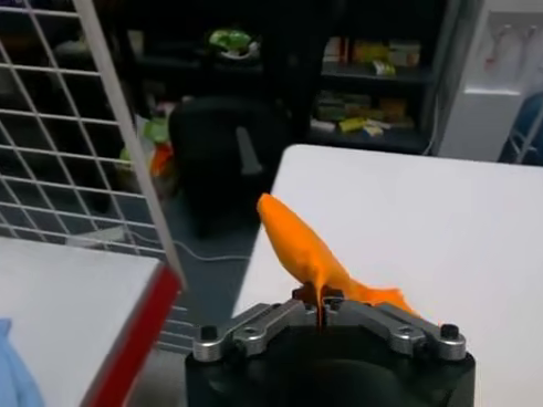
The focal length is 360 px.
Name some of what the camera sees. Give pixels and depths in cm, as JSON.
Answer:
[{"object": "orange ridge", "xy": [302, 249], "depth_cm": 24.6}]

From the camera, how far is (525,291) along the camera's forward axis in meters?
0.422

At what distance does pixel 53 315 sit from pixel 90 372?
0.098m

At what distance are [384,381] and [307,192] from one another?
0.447 m

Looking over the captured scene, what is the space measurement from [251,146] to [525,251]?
850 mm

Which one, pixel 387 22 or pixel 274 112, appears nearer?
pixel 274 112

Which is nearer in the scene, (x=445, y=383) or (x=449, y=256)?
(x=445, y=383)

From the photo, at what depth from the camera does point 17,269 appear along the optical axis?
510 millimetres

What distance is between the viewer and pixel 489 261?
45.9 cm

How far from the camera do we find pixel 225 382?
0.142 metres

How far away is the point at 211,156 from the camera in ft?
3.923

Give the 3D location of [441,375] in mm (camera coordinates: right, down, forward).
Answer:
(69, 70, 141)

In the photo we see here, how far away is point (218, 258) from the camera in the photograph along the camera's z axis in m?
1.535

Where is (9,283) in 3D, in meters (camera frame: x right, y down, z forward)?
(-0.339, 0.104, 0.494)

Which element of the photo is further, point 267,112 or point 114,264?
point 267,112

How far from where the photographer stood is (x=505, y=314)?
1.320ft

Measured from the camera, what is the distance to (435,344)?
0.507 ft

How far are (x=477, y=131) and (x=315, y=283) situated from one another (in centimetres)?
170.3
